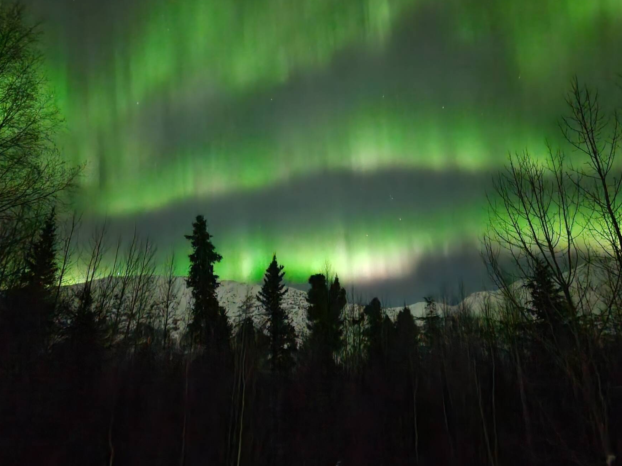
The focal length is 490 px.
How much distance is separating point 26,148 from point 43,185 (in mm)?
934

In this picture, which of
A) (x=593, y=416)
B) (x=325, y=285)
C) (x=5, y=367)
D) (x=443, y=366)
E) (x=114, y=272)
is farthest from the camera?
(x=325, y=285)

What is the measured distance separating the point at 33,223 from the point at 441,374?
120 ft

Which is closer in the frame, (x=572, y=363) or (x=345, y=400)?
(x=572, y=363)

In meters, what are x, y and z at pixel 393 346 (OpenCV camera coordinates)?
(8.17, 11.30, 48.91)

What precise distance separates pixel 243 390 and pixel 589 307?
95.6 ft

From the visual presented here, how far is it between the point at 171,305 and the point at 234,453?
15.7m

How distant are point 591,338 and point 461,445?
89.7 feet

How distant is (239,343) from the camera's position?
41.4m

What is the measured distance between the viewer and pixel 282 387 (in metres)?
43.5

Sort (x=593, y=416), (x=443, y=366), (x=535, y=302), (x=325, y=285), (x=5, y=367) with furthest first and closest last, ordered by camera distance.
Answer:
(x=325, y=285)
(x=443, y=366)
(x=5, y=367)
(x=535, y=302)
(x=593, y=416)

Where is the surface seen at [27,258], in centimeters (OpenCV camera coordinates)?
(-885, 82, 1541)

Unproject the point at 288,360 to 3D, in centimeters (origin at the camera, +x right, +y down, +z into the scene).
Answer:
(-220, 1251, 4812)

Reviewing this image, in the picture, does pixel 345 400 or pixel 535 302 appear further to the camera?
pixel 345 400

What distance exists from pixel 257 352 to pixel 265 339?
234 inches

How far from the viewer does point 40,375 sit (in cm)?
2370

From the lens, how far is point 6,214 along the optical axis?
1126 centimetres

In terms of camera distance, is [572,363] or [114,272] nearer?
[572,363]

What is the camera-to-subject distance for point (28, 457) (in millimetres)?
21686

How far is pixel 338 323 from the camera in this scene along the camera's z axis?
173 feet

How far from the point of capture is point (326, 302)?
2076 inches

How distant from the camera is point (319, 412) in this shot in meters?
42.5

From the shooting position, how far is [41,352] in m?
23.8
